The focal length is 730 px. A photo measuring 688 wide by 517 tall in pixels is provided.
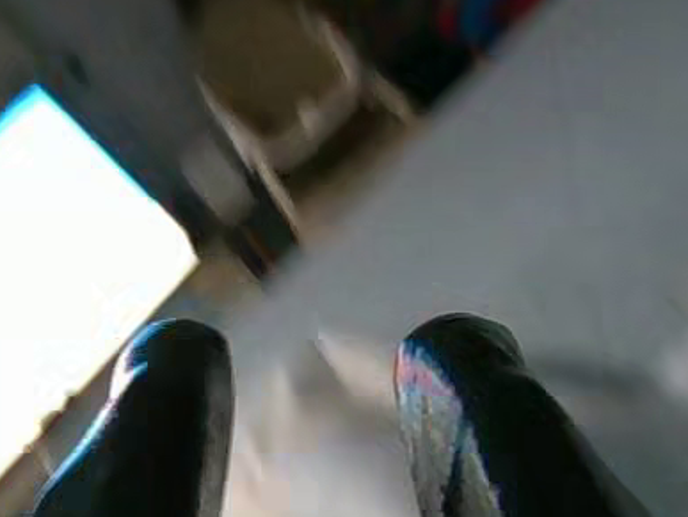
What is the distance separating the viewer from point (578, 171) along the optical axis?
0.482 metres

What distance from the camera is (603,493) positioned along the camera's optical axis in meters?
0.068

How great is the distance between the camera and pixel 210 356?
0.095 metres

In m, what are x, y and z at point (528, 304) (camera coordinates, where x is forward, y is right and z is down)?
(0.408, 0.100, 0.026)

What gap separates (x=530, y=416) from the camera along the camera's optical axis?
7.4 cm

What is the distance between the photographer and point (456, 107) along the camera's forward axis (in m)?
0.752

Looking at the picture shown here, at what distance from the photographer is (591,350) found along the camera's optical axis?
35.2cm

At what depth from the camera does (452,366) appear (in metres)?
0.088

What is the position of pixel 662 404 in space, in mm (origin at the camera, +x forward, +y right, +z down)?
(301, 126, 59)

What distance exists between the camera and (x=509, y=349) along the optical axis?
9.3 centimetres

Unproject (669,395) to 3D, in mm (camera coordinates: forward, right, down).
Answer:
(302, 129, 55)

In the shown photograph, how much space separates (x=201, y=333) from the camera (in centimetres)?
9.8
